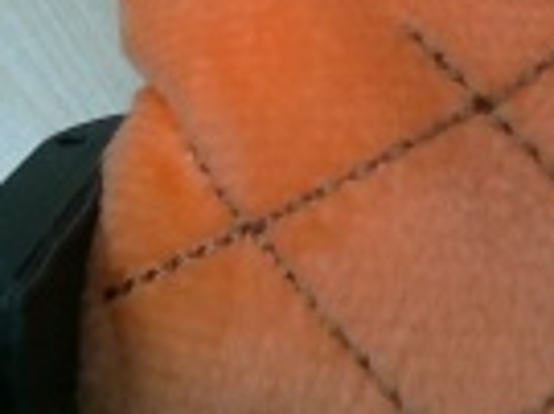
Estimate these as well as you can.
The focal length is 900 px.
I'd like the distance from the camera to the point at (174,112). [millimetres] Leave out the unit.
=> 74
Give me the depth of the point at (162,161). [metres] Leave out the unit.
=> 0.074
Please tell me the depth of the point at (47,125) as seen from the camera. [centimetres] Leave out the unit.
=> 17.1
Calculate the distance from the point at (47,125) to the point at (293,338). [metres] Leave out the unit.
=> 0.115
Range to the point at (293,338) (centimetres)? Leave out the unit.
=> 6.8
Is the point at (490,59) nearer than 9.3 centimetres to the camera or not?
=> yes
